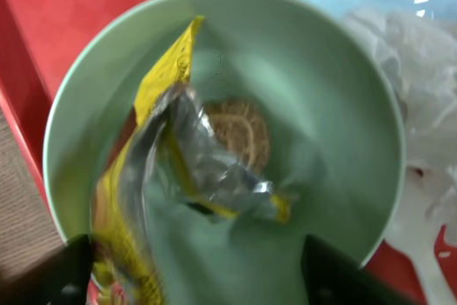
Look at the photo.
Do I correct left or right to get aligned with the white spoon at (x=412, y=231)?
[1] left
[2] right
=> 2
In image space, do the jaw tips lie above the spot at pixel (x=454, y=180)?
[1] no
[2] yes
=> 1
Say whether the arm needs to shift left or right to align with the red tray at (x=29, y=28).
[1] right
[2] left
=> 2
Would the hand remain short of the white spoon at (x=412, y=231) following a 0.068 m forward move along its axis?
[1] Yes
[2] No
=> 2
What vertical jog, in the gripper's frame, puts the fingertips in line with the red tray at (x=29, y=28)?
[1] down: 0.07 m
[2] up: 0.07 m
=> 2
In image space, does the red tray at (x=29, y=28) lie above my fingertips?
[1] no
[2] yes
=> 2
